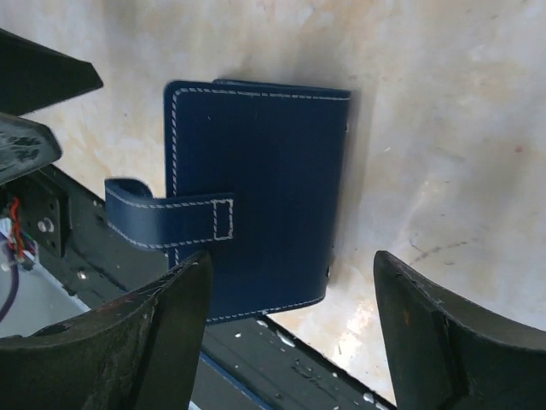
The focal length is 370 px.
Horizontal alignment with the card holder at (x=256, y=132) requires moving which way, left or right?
left
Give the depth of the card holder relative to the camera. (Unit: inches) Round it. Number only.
6
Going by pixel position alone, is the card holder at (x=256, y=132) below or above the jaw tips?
above
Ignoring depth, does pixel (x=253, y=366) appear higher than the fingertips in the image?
no
